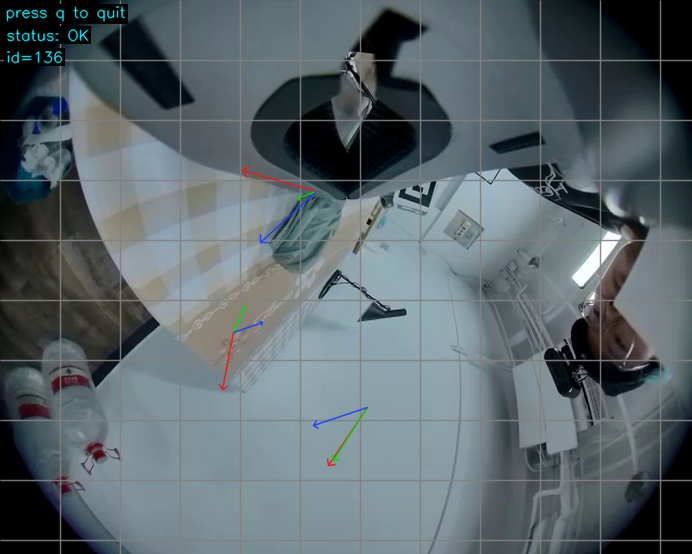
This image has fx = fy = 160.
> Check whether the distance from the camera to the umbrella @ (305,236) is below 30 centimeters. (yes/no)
Yes.
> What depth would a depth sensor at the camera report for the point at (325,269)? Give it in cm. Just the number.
71.2
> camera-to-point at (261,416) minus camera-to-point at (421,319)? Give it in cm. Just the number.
-91.2
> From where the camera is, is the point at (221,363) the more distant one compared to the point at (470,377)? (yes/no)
No.
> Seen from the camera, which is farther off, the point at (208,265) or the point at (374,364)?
point at (374,364)
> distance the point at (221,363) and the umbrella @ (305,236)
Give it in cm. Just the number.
33.2
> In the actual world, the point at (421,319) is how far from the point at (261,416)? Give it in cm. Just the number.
147.0
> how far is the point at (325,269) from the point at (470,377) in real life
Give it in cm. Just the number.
167.6
